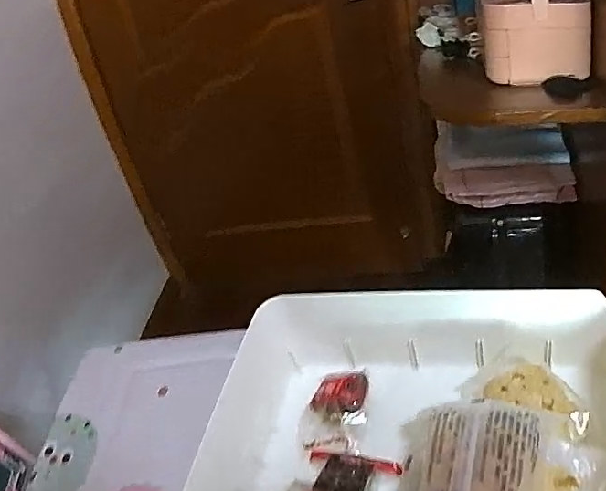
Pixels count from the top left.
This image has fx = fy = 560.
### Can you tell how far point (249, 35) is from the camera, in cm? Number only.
135.9

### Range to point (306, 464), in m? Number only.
0.443

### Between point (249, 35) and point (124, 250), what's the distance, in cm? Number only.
73.0

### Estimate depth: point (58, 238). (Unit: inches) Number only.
55.0

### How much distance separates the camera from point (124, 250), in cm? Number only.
167.3

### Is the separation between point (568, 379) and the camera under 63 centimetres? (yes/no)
Yes

